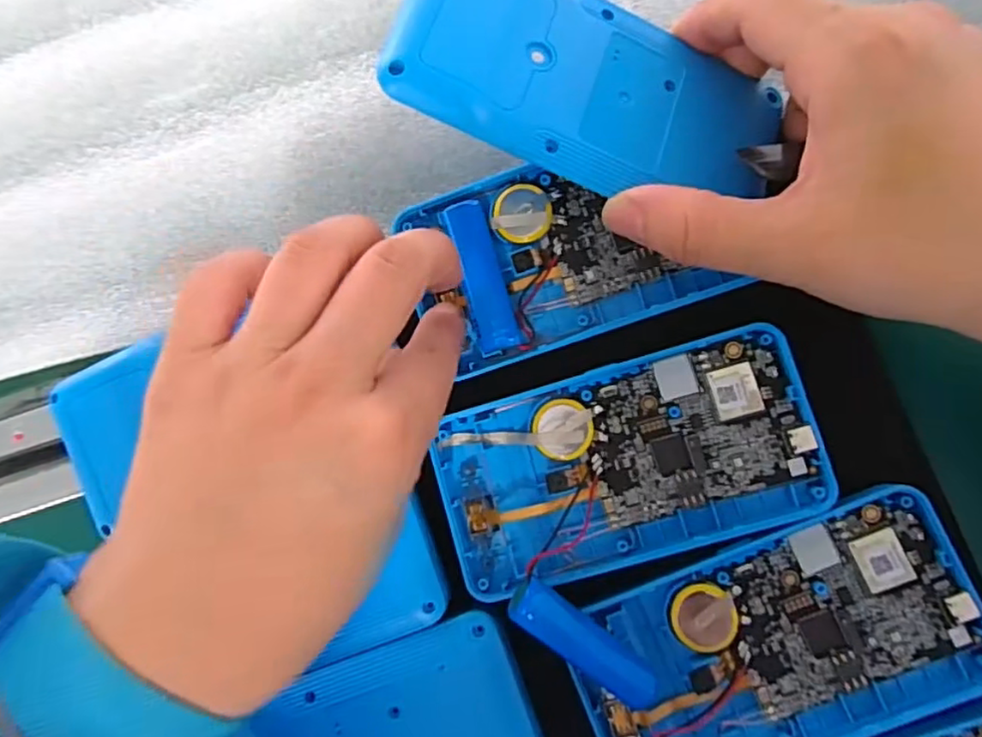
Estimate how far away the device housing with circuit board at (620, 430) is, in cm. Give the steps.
Edge pixels: (447, 519), (813, 414)
True span ≈ 12.6 cm
Span in the image = √((813 − 447)² + (519 − 414)²) = 381 px
Focal length ≈ 630 px
Depth = focal length × true span / span in the image = 630 × 12.6 / 381 = 20.8 cm
